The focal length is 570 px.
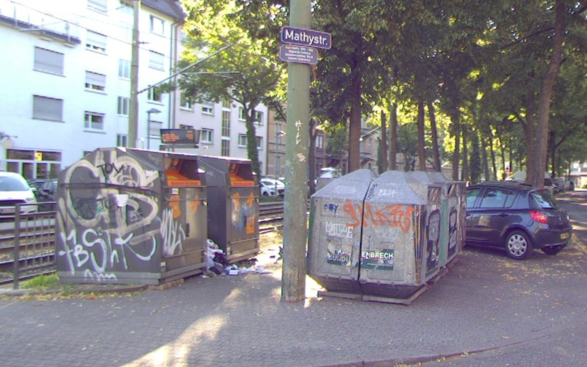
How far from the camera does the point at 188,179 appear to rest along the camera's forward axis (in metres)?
8.89

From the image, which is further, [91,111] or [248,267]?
[91,111]

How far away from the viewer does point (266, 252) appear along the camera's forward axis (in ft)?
36.2

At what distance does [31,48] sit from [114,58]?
708 cm

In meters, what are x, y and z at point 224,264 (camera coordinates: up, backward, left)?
(-1.22, -9.45, 1.04)

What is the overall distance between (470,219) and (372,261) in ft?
18.4

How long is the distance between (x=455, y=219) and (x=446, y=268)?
35.9 inches

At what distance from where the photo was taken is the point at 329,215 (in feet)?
23.9

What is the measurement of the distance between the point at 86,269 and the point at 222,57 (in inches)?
1059

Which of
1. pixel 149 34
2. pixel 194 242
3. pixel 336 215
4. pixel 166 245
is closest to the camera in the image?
pixel 336 215

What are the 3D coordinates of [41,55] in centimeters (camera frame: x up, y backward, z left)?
(798, -4049, 1597)

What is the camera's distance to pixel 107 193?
837 centimetres

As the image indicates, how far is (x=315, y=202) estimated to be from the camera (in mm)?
7347

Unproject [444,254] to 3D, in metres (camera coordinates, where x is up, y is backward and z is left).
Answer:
(-1.09, -8.88, -2.39)

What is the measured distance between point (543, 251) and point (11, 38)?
119ft

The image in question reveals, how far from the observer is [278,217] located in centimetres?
725

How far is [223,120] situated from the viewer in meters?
60.0

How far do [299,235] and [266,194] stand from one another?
27687 millimetres

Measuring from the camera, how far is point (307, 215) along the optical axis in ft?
24.4

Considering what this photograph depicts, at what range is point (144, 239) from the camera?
26.6ft

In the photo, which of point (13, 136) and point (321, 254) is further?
point (13, 136)

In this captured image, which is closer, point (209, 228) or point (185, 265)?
point (185, 265)

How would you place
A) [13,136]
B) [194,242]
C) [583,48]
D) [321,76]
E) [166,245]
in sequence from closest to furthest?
1. [166,245]
2. [194,242]
3. [321,76]
4. [583,48]
5. [13,136]
